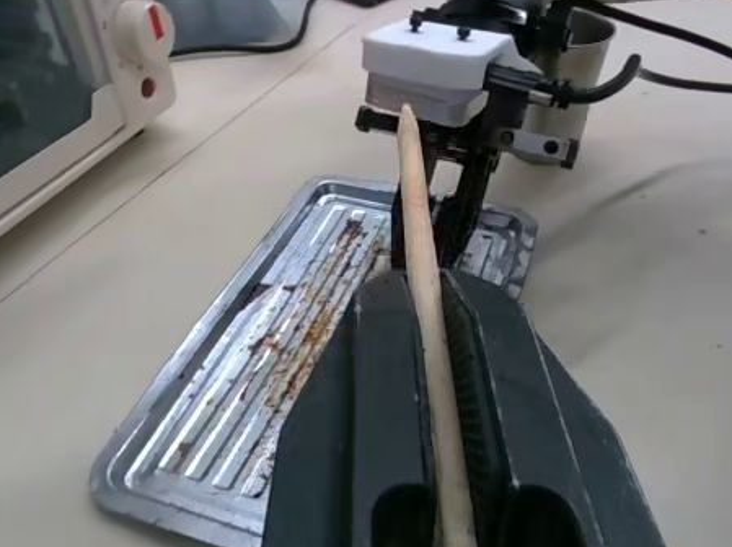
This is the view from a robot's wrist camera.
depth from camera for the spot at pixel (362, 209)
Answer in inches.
14.7
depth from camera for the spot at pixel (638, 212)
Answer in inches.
14.6
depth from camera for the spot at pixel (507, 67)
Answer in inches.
9.8
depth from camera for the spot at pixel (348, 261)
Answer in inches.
13.4
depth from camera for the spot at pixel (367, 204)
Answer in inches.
14.9
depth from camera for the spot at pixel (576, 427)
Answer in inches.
2.6
